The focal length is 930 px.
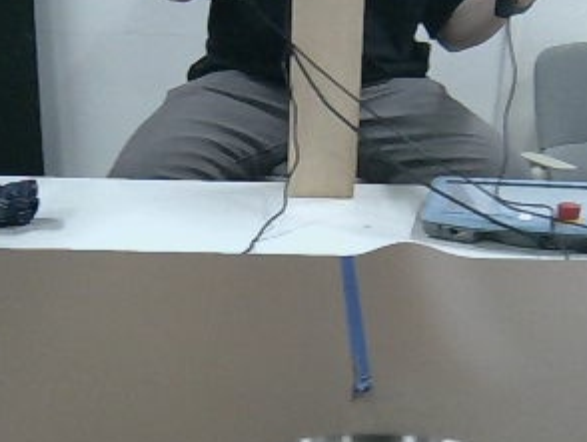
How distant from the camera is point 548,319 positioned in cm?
61.1

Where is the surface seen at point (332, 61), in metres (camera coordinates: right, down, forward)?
(0.053, -0.215, 1.296)

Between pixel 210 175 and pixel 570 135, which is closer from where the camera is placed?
pixel 210 175

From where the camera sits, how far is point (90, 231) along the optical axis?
3.791ft

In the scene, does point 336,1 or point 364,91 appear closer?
point 336,1

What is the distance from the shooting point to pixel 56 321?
0.595 metres

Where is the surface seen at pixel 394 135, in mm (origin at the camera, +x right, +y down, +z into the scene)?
(169, -143, 1586)

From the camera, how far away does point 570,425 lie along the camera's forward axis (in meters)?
0.469

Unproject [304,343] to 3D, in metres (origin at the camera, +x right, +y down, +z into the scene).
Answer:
(0.007, 0.075, 0.569)

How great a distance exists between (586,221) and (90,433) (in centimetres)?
81.5

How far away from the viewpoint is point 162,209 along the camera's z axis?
1266 mm

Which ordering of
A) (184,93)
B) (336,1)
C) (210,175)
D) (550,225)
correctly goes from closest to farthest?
(550,225) < (336,1) < (210,175) < (184,93)

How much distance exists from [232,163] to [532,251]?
23.24 inches

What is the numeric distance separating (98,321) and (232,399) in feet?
0.471

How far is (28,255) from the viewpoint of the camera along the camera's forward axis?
732 mm

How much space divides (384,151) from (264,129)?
0.205 metres

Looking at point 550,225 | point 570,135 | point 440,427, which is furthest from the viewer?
point 570,135

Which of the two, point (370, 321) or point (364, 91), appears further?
point (364, 91)

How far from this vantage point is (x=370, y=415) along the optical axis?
1.560ft

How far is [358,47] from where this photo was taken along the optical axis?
129.5 cm

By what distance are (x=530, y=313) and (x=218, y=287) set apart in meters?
0.218

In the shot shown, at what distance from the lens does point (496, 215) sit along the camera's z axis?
3.753 feet

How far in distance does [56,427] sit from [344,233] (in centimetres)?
74.2
